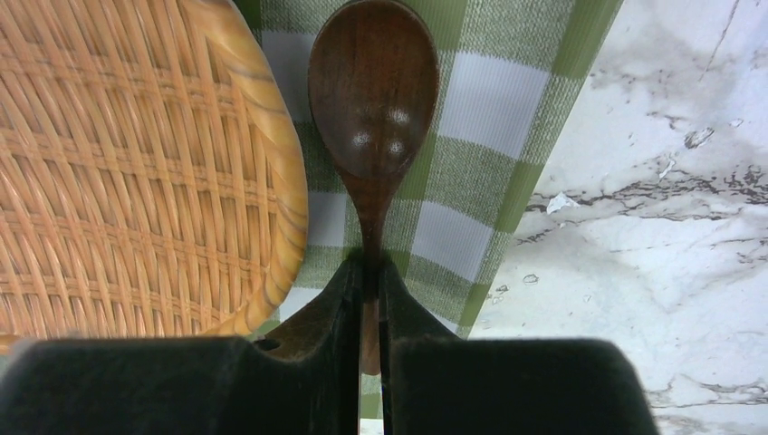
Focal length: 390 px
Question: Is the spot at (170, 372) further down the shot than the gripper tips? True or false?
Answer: True.

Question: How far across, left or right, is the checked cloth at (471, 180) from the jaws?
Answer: Estimate: 3.1cm right.

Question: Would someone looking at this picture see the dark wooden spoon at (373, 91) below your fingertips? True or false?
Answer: False.

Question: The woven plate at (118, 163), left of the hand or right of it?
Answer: Left.

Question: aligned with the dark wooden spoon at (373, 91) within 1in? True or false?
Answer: false

